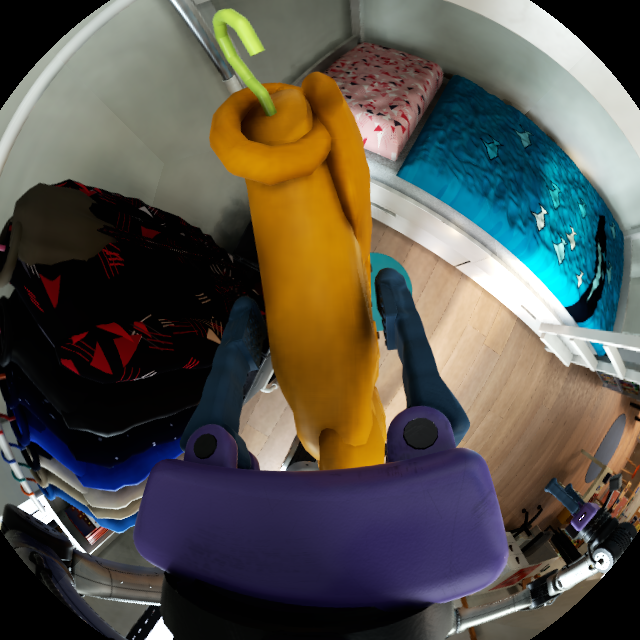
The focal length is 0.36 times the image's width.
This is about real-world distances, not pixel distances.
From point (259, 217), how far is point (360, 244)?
72 mm

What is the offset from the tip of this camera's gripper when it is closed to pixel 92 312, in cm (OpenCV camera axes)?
(-27.2, 0.0, 4.6)

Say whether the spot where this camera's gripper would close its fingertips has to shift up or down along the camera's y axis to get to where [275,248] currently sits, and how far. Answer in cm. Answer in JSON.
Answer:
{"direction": "up", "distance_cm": 2.3}

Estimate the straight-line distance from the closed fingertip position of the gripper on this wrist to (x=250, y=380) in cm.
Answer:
98.7

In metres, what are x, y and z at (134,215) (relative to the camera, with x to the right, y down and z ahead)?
(-0.414, -0.233, 0.360)

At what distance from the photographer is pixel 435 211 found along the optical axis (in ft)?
2.72

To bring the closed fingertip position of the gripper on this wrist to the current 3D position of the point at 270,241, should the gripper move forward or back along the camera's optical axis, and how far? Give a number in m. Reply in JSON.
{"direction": "back", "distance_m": 0.036}

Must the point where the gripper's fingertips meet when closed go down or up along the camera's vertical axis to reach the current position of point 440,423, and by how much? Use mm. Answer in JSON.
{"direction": "down", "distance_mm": 37}

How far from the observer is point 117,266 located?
244 mm

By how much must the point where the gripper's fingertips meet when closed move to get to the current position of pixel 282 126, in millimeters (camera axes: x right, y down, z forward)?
(-16, -81, -55)

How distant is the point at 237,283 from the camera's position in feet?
2.11

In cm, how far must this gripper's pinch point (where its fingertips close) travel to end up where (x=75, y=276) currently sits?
30.7

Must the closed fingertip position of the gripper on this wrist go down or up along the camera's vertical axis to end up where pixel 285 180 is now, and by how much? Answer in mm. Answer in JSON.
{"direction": "up", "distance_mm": 50}

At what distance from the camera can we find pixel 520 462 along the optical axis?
1250 mm

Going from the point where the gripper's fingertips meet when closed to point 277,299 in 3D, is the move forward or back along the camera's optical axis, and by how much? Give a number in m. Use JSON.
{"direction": "back", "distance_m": 0.031}

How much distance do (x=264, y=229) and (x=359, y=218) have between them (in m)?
0.05

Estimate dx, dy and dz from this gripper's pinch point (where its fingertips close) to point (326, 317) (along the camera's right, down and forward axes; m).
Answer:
(0.005, 0.008, -0.032)

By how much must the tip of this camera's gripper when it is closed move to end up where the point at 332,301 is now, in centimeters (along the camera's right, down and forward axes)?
(0.7, 0.1, -3.3)

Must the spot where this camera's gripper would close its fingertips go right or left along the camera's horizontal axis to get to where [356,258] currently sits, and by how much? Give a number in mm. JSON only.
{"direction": "right", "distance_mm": 21}

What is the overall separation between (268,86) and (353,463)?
241mm
